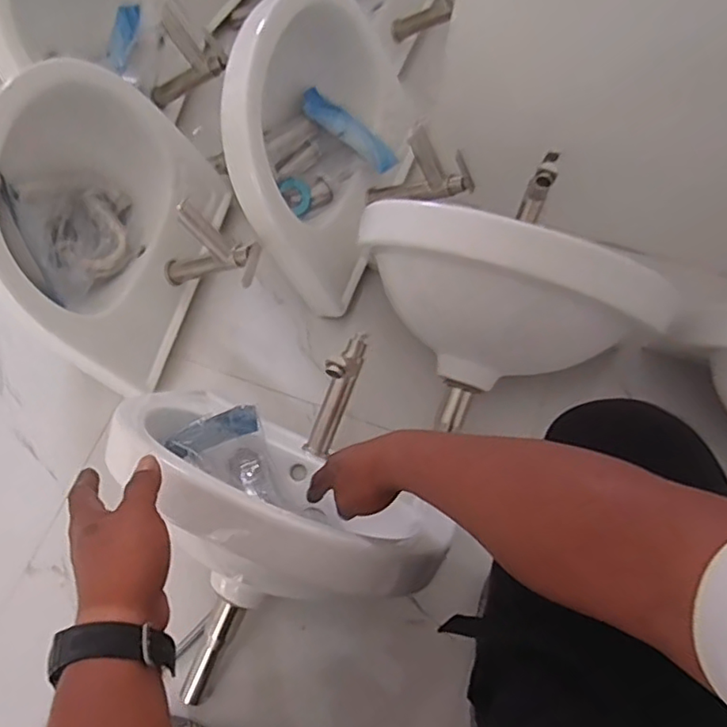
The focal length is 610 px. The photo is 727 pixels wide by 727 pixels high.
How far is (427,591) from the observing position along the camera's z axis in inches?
30.33

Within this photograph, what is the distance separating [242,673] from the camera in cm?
96.0

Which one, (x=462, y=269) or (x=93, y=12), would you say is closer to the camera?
(x=462, y=269)

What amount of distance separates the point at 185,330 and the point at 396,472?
572 mm

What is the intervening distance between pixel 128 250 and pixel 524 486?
2.331ft

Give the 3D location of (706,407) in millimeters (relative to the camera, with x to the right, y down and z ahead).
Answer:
(478, 70, 918)

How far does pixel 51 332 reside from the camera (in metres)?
0.753

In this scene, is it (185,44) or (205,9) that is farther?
(205,9)

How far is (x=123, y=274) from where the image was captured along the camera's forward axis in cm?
89.8

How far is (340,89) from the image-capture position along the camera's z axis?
39.83 inches

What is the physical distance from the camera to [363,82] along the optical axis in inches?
39.26

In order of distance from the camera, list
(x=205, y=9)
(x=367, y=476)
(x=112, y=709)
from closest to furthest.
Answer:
(x=112, y=709), (x=367, y=476), (x=205, y=9)

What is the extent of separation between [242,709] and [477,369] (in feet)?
2.192

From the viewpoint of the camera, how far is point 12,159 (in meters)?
0.817

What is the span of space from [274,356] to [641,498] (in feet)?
2.770

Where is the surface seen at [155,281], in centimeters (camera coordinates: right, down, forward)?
(-32.6, -12.2, 92.5)

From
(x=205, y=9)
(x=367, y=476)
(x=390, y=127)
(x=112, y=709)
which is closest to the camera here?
(x=112, y=709)

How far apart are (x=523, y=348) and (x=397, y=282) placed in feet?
0.592

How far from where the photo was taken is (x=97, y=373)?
32.66 inches

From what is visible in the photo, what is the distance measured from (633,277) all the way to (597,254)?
0.059 meters

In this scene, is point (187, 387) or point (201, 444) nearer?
point (201, 444)

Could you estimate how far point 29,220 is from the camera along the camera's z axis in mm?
794

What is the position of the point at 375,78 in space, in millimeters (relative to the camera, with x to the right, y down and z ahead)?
(10, -434, 1001)
